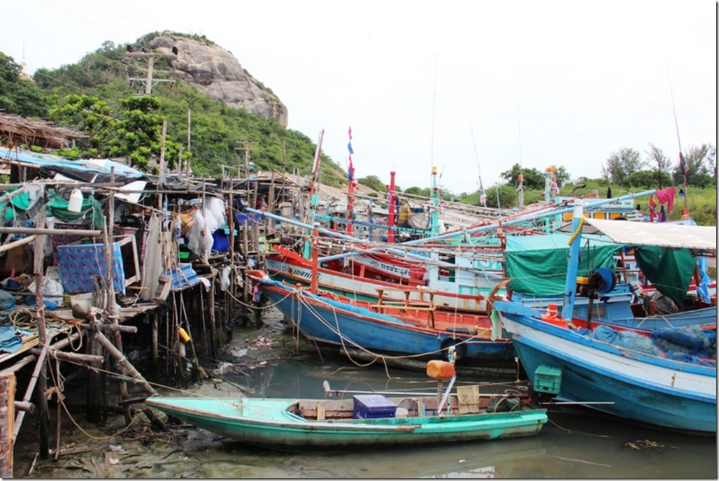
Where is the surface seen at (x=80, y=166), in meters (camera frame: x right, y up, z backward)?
(-5.66, 1.51, -11.72)

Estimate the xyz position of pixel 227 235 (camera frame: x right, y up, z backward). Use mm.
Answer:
(-3658, 126, -16016)

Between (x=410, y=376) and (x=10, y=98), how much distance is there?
2372 cm

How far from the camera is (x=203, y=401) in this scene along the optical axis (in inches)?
338

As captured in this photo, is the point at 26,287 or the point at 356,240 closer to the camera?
the point at 26,287

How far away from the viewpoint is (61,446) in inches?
314

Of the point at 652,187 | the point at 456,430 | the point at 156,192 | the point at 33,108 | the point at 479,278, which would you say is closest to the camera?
the point at 456,430

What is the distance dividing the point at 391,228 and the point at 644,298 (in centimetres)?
674

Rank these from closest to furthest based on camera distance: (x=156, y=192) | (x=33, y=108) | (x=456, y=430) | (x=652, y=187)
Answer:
(x=456, y=430) < (x=156, y=192) < (x=33, y=108) < (x=652, y=187)

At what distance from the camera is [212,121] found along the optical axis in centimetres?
4544

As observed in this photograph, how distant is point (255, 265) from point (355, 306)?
16.9ft

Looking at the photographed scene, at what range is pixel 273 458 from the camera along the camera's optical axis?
8.32 meters

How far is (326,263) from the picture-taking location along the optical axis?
17781mm

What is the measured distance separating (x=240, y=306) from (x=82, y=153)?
9.06 m

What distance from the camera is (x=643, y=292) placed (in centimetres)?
1337

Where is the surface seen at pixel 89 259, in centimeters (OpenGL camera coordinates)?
(-461, -33, -984)

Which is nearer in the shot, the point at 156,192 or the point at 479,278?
the point at 156,192

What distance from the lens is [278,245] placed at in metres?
17.3

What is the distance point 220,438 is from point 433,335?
557 centimetres

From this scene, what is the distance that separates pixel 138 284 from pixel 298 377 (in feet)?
12.6

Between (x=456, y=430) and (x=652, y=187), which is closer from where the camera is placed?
(x=456, y=430)

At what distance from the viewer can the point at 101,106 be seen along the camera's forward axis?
21.9 metres

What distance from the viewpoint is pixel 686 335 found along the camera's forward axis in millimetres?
10367
